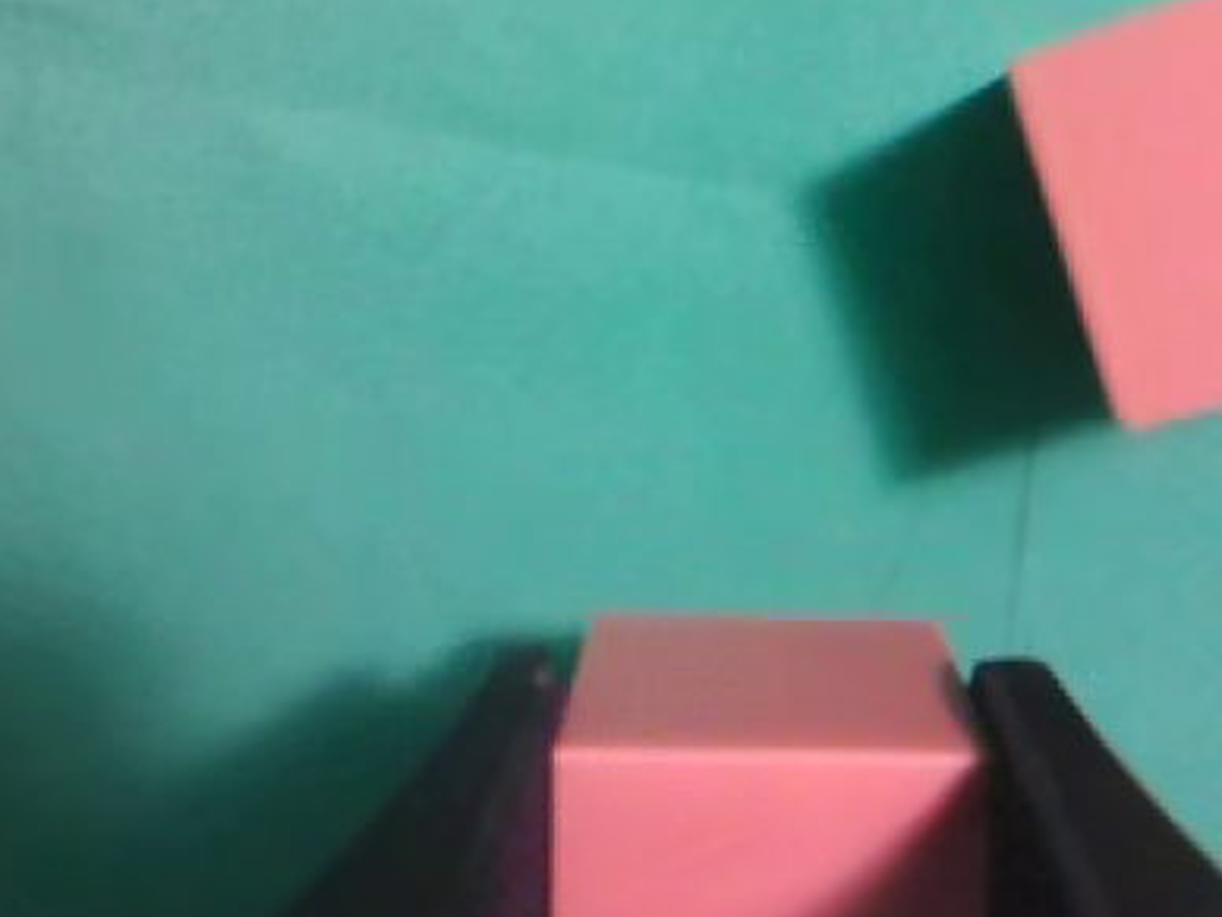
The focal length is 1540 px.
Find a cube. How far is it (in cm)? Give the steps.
Pixel: (763, 779)
Edges: (555, 871), (984, 871)
Apparent span = 984 - 555 = 429 px
Physical span ≈ 2.9 cm
Distance from the camera = focal length · physical span / apparent span = 1540 · 2.9 / 429 = 10.4 cm
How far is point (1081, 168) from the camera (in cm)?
11.8
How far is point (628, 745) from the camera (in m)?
0.103
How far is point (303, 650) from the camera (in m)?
0.170
